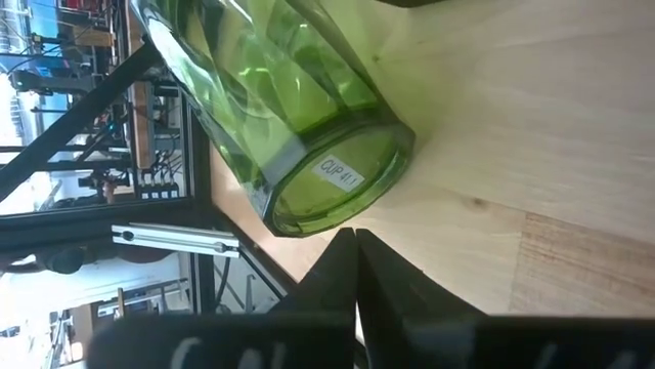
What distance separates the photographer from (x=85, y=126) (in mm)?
339

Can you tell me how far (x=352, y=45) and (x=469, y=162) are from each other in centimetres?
8.6

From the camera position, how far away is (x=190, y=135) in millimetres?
410

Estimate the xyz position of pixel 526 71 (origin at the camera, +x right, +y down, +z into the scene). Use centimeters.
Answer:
(5.7, -3.3, 9.6)

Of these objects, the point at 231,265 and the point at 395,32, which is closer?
the point at 395,32

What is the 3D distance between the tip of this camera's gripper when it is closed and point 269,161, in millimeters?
42

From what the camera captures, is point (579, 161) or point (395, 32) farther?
point (395, 32)

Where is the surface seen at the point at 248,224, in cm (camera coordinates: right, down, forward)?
(-8.1, 4.0, 33.3)

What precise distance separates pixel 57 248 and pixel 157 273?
193.40 inches

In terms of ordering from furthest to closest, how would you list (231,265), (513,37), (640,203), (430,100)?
(231,265), (430,100), (513,37), (640,203)

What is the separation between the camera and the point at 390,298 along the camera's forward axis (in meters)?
0.065

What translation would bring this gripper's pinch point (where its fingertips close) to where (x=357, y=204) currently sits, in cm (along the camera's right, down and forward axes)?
(0.1, -1.1, 2.3)

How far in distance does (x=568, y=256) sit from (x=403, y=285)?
2.22 inches

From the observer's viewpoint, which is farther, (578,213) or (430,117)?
(430,117)

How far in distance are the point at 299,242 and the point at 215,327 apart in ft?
0.679

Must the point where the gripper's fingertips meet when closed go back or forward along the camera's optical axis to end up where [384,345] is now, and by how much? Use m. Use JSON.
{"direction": "back", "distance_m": 0.038}

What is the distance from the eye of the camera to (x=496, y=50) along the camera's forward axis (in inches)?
4.06

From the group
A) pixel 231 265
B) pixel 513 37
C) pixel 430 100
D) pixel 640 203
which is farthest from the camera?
pixel 231 265

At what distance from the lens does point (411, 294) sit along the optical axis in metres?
0.063

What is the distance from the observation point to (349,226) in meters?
0.179

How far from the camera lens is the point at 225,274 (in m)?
0.397

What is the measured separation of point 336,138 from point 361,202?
32 mm

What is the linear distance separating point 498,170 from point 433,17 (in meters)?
0.061

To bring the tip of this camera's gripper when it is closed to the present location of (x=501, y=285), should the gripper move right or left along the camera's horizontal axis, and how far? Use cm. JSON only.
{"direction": "right", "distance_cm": 4.6}

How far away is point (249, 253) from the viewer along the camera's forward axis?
31.8 centimetres

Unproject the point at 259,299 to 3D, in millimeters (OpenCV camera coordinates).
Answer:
(-66, 107, 311)

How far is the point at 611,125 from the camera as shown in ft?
0.265
